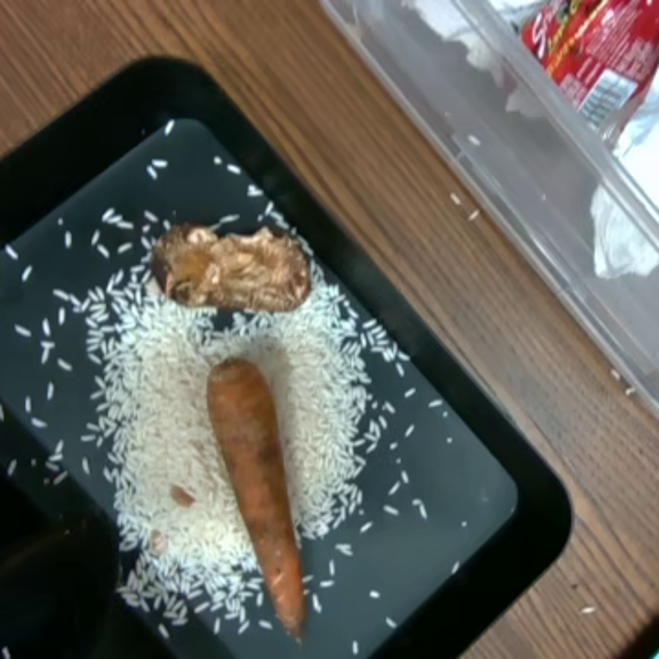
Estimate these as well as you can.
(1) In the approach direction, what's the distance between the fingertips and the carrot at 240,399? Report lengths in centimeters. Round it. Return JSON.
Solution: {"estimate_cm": 13}
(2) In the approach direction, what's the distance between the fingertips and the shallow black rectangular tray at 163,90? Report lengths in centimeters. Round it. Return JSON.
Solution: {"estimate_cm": 21}
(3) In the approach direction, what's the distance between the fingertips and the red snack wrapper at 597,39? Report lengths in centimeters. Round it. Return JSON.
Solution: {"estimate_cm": 24}
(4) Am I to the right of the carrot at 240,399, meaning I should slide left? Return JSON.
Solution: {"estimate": true}
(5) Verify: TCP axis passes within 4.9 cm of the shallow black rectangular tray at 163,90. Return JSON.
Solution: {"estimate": false}
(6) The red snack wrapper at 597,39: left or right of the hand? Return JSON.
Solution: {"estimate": "right"}
